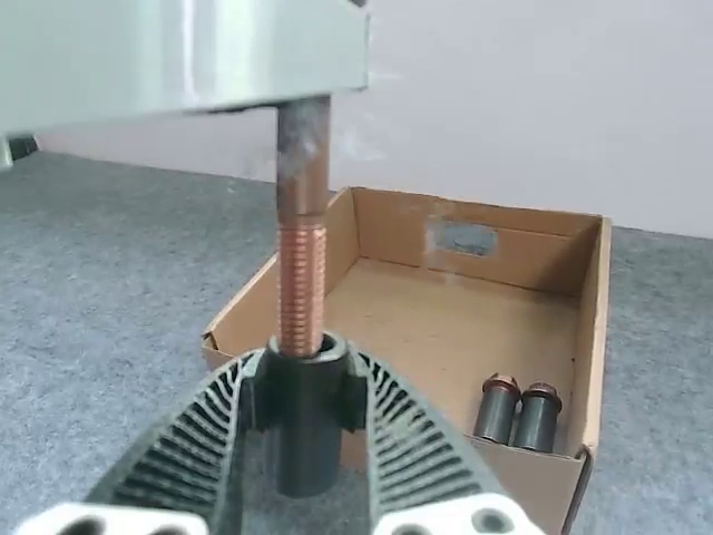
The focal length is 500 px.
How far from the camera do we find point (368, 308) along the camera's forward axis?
1.207 feet

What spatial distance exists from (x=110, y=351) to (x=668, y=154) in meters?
0.45

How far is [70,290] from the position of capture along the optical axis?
44.3cm

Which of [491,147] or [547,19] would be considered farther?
[491,147]

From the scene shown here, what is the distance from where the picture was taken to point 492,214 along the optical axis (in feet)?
1.15

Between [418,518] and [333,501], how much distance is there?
20.0 cm

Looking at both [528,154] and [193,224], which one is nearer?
[528,154]

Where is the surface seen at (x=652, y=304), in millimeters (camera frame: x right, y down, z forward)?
(203, 26, 356)

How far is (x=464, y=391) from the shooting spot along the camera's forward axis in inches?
11.79

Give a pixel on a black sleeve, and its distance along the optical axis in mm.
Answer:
(303,424), 109 mm

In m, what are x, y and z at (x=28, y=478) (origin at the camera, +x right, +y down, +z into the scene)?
(-0.186, 0.117, 0.277)

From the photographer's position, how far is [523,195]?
451mm

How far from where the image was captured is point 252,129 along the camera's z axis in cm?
52.3

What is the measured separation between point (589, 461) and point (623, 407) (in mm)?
108

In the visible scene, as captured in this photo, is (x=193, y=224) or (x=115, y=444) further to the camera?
(x=193, y=224)

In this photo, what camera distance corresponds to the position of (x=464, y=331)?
0.34 m

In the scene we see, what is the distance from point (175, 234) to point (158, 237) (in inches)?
0.64

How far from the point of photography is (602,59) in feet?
1.22
